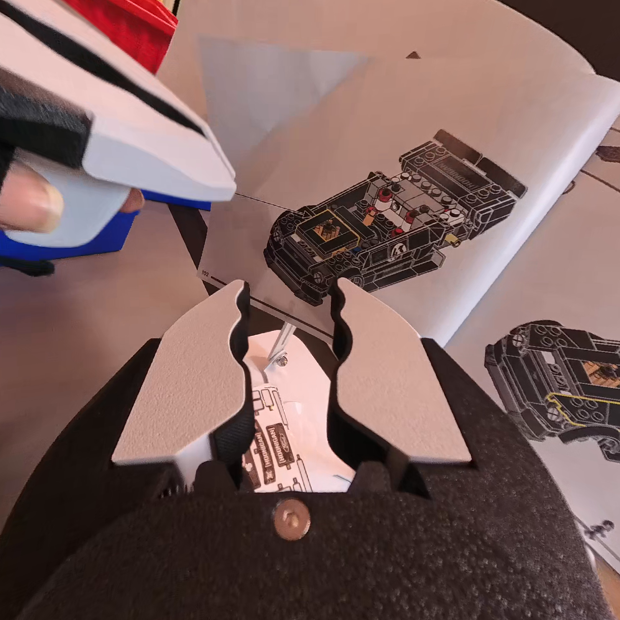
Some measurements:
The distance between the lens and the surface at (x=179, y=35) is 15.2 cm.
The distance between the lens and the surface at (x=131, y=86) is 9.1 cm.
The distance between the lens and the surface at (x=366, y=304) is 11.0 cm.
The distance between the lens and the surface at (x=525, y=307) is 13.4 cm.
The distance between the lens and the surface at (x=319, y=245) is 14.9 cm.
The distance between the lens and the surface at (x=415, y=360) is 8.7 cm.
